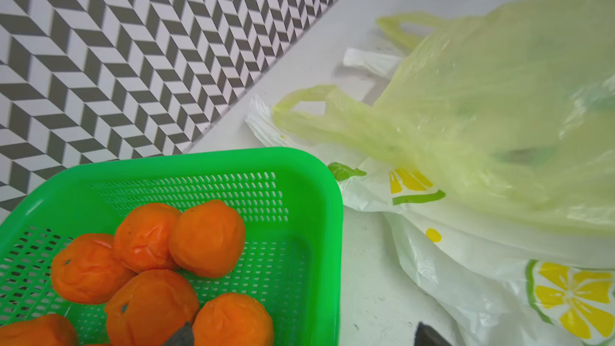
Operator: Before I do anything, I need to know how wide the orange near 208,231 is.
Robot: Approximately 68 millimeters.
Operator: What is the distance between the camera and the orange near 208,231?
Robot: Approximately 229 millimeters.
